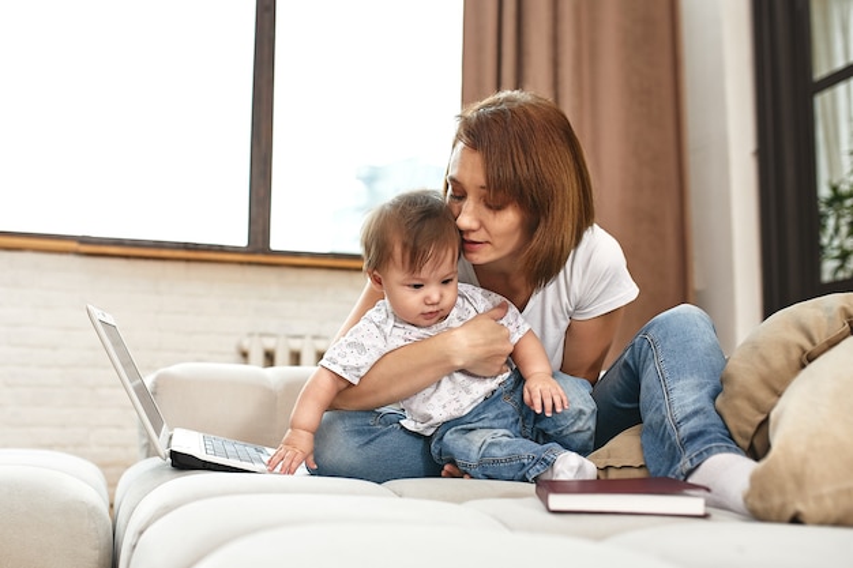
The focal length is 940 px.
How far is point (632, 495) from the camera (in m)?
0.908
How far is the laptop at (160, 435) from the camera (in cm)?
152.1
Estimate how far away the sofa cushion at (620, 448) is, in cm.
135.3
